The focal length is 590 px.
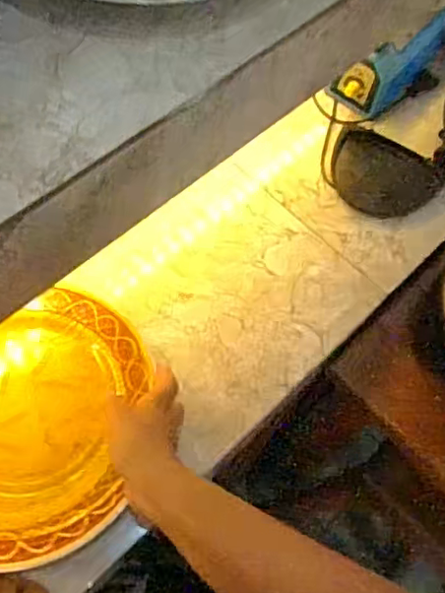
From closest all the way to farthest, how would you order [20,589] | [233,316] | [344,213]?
[20,589], [233,316], [344,213]

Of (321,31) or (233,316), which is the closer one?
(321,31)

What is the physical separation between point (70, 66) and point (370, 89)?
1.590 ft

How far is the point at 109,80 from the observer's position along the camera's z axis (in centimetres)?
37.5

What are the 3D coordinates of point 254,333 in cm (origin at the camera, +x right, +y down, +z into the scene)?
(3.4, 3.9, 63.9)

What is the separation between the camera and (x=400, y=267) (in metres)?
0.693

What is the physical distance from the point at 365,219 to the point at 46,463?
0.450m

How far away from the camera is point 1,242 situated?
337 mm

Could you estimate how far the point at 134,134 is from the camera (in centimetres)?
35.8

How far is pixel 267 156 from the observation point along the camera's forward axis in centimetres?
103.3

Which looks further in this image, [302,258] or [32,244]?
[302,258]

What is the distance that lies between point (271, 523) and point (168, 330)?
0.826 ft

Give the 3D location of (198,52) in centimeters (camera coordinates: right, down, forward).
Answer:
(-1.6, -16.0, 38.5)

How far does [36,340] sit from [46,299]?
4.3 centimetres

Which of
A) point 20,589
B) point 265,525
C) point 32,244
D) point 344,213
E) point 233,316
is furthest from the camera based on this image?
point 344,213

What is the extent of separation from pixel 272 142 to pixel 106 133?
711mm

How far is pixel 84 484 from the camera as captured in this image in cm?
53.8

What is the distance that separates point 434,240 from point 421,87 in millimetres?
241

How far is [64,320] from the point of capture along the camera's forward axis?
23.73 inches

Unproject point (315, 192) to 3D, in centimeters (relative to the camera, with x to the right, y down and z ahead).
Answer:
(11.4, -12.8, 73.2)

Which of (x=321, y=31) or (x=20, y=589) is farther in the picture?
(x=20, y=589)

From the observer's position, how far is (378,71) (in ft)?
2.419

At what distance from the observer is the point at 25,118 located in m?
0.357
